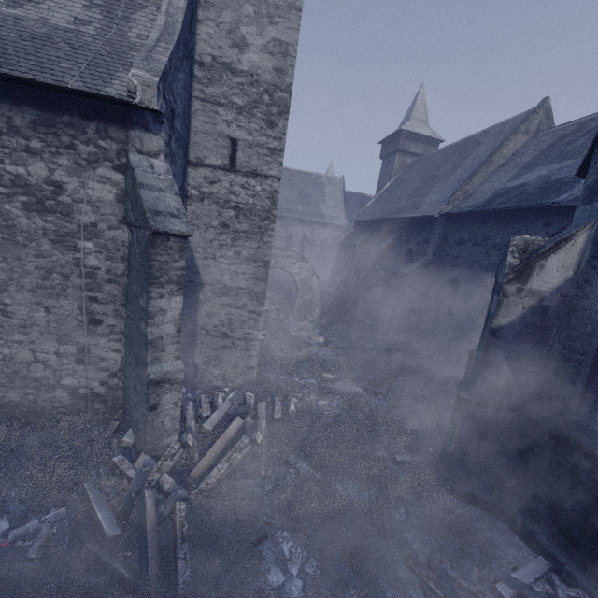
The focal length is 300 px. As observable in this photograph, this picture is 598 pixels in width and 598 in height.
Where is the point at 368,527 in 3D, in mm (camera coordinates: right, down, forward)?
(1194, 3919, 5129)

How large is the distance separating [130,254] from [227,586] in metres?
5.62

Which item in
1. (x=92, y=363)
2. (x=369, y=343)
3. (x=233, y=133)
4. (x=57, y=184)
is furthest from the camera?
(x=369, y=343)

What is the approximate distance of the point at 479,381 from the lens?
240 inches

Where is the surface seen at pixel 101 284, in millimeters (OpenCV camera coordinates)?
(-4064, -298, 6148)

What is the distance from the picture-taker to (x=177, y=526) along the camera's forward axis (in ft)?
14.7

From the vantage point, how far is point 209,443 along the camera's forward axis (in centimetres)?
669

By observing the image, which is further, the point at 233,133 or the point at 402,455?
the point at 233,133

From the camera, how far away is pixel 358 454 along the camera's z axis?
22.0ft

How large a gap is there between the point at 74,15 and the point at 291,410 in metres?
9.86

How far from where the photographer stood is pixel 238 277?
8.97 meters

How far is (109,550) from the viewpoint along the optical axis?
170 inches

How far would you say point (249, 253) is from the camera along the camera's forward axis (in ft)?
29.0

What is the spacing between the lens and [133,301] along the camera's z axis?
5.80m

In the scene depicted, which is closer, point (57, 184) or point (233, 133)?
point (57, 184)

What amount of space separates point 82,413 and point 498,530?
9011 mm

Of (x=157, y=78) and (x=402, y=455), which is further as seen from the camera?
(x=402, y=455)

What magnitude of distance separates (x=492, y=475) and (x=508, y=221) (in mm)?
9896

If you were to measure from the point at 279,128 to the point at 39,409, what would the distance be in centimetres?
891

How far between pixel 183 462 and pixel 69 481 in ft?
6.19

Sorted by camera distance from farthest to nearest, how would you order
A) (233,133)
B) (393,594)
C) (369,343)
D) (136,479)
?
(369,343) → (233,133) → (136,479) → (393,594)

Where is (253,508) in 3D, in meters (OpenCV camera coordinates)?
(-0.79, 3.66, 5.22)

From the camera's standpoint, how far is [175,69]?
5984mm
